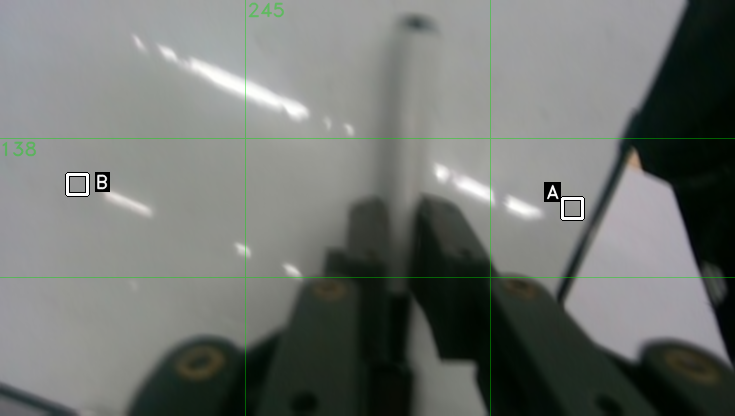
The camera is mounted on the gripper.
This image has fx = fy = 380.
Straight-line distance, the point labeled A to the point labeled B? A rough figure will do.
0.14m
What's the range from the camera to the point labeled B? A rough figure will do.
0.10m
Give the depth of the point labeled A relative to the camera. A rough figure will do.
0.11m
